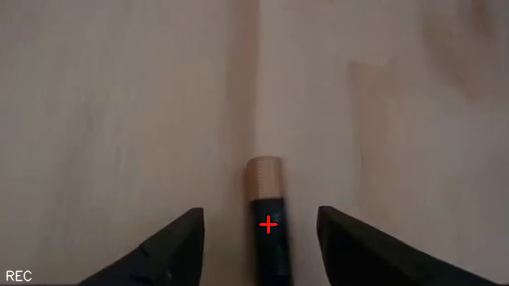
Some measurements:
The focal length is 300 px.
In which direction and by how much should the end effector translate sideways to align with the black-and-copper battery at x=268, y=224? right by 0.2 cm
